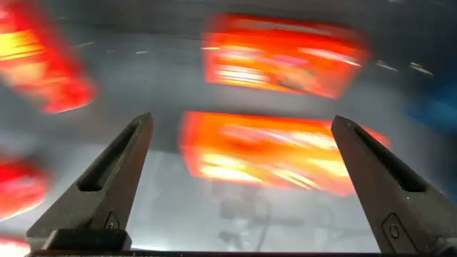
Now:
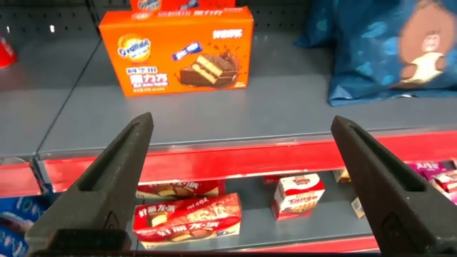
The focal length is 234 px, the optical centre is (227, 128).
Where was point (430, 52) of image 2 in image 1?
out of view
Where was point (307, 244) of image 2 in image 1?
out of view
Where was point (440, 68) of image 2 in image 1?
out of view
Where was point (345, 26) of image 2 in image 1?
out of view
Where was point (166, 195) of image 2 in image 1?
hidden
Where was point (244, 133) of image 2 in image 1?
out of view
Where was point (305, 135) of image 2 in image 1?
out of view
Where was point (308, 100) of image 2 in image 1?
hidden
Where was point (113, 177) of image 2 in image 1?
on the gripper
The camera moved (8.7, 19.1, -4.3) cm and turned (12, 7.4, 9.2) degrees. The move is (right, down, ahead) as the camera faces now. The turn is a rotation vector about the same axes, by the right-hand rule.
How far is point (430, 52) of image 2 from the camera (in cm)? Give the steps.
Same point in image 1: out of view, so can't triangulate
Depth: about 28.8 cm
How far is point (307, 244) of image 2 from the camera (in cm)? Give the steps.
Same point in image 1: out of view, so can't triangulate
Depth: about 58.7 cm
